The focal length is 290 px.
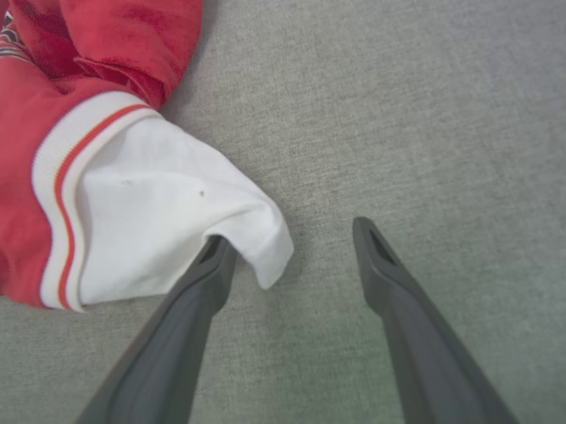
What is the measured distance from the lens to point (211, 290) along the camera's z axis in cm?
8.2

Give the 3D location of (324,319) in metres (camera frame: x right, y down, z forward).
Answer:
(0.017, 0.044, 0.116)

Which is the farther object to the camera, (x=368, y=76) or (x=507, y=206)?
(x=368, y=76)

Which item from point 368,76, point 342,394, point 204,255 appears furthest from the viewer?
point 368,76

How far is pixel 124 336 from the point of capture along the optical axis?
134 mm

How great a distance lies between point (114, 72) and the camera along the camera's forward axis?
0.13 meters

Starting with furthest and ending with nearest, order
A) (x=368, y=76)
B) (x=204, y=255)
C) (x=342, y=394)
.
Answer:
(x=368, y=76) → (x=342, y=394) → (x=204, y=255)

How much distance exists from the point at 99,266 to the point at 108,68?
0.282ft

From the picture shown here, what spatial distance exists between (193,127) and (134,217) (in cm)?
6.2

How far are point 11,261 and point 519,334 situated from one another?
193mm

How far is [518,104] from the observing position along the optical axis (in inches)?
4.47

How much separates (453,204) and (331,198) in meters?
0.05

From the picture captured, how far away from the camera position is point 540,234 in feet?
0.34

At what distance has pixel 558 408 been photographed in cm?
9.2

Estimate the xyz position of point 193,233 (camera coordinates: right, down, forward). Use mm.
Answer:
(-31, 7, 102)

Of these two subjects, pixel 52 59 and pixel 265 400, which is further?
pixel 52 59

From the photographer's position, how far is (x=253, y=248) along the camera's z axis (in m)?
0.10

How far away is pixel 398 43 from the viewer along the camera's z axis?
13.4cm

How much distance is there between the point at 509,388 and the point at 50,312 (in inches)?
8.04

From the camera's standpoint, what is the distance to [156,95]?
0.14 meters

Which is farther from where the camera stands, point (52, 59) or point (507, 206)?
point (52, 59)

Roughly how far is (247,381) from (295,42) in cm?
16.4

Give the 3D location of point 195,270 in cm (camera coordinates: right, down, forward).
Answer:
(-2.5, 1.7, 8.3)
